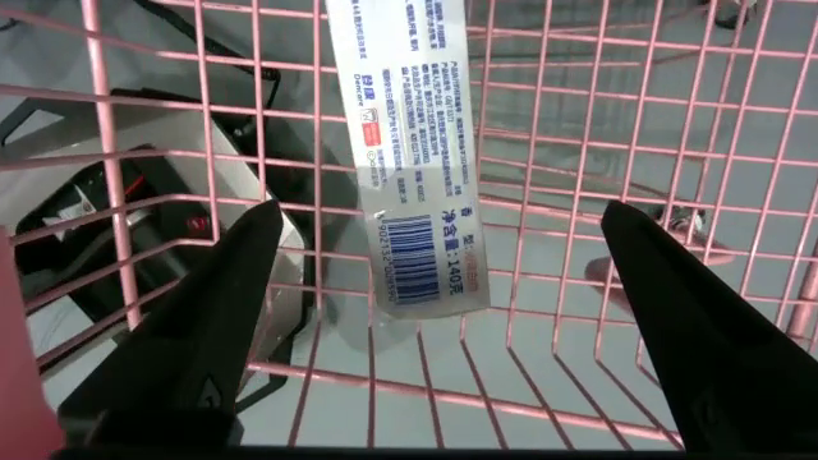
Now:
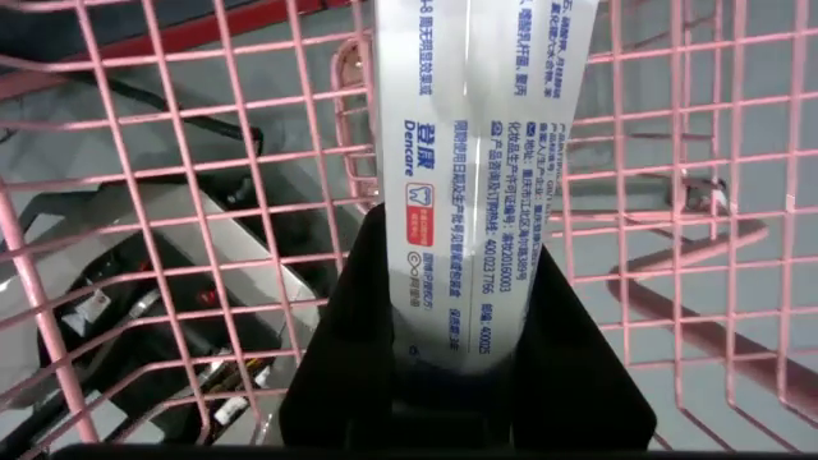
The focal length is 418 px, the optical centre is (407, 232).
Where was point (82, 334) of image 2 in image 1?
[61, 239]
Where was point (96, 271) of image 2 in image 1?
[87, 178]
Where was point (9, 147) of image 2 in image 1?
[7, 35]
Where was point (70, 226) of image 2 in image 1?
[70, 128]
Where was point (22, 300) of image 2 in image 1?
[5, 193]
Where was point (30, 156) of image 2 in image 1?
[29, 50]
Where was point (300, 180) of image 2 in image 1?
[306, 132]
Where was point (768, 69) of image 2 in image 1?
[764, 117]
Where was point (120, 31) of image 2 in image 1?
out of view
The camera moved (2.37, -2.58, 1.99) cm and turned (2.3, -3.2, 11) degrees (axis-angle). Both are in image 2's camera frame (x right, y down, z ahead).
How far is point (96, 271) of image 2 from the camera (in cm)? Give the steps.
Same point in image 1: (87, 178)
Lens distortion: small
Without the rotation = (87, 178) rotated by (-2.3, 3.2, -11) degrees = (120, 254)
Disparity in x = 120 - 96 = 24 px
Pixels from centre = 120 - 407 = -287 px
Depth = (focal length * move right - pixels from centre * move ahead) / disparity = (418 * 2.37 - (-287) * 1.99) / 24 = (990.66 - (-571.13)) / 24 = 1561.79 / 24 = 65.1 cm
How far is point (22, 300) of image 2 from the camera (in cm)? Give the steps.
Same point in image 1: (5, 193)
Lens distortion: small
Without the rotation = (5, 193) rotated by (-2.3, 3.2, -11) degrees = (49, 283)
Disparity in x = 49 - 22 = 27 px
Pixels from centre = 49 - 407 = -358 px
Depth = (focal length * move right - pixels from centre * move ahead) / disparity = (418 * 2.37 - (-358) * 1.99) / 27 = (990.66 - (-712.42)) / 27 = 1703.08 / 27 = 63.1 cm
